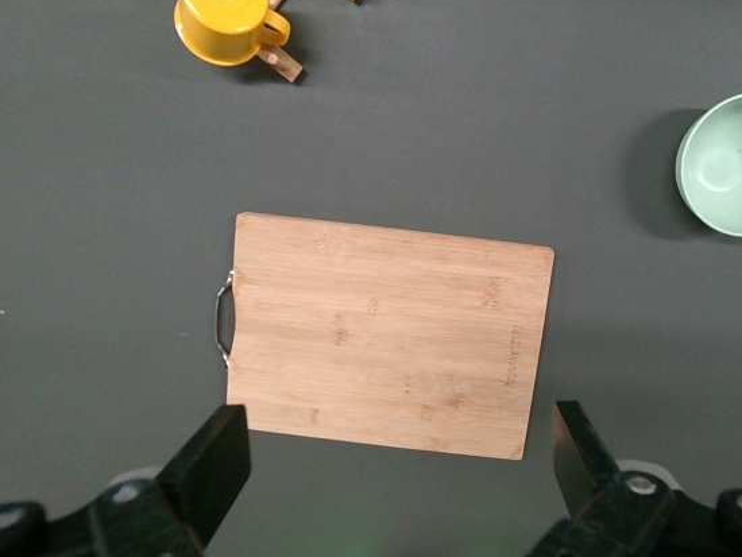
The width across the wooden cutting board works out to 32.1 cm.
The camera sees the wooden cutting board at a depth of 55.5 cm.
